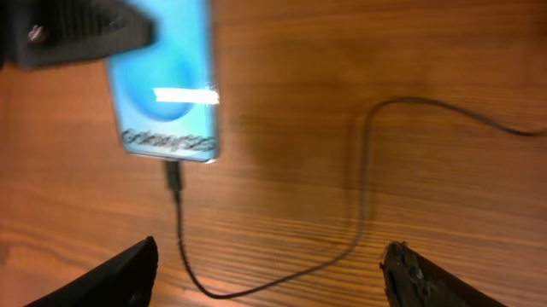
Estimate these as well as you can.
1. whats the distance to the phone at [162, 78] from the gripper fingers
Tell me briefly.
Around 11.6 cm to the phone at [162, 78].
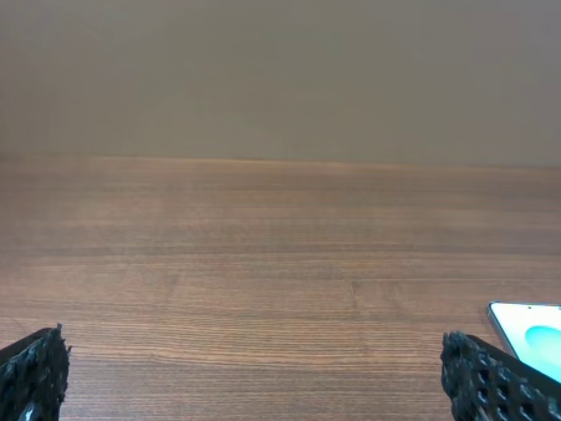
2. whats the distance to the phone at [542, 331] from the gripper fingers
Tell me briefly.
Around 32.6 cm to the phone at [542, 331].
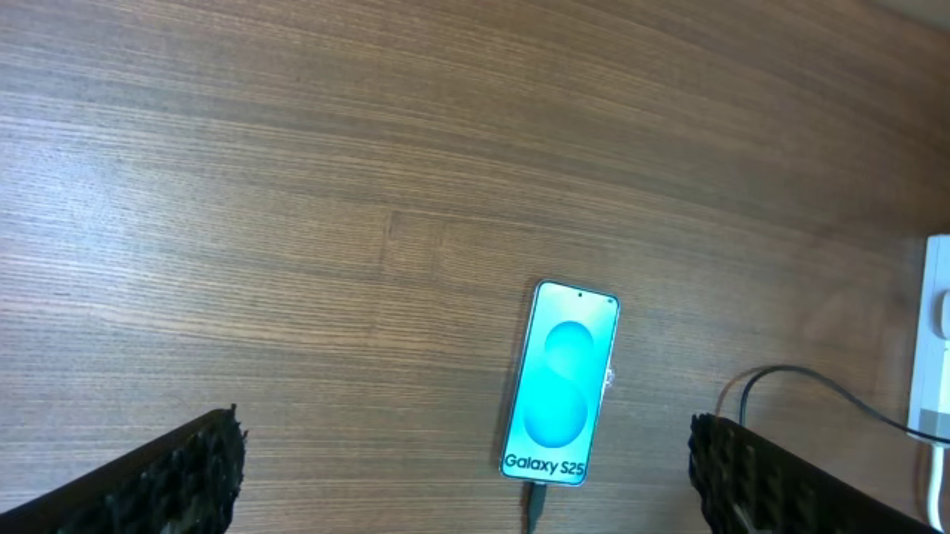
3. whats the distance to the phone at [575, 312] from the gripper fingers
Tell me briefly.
Around 27.7 cm to the phone at [575, 312].
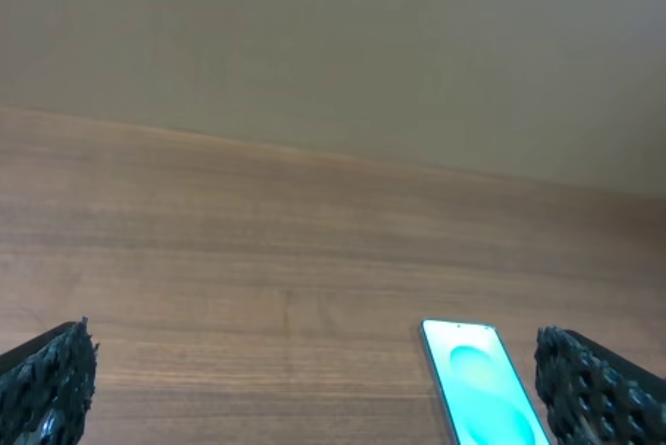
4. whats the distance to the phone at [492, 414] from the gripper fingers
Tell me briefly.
Around 30.1 cm to the phone at [492, 414].
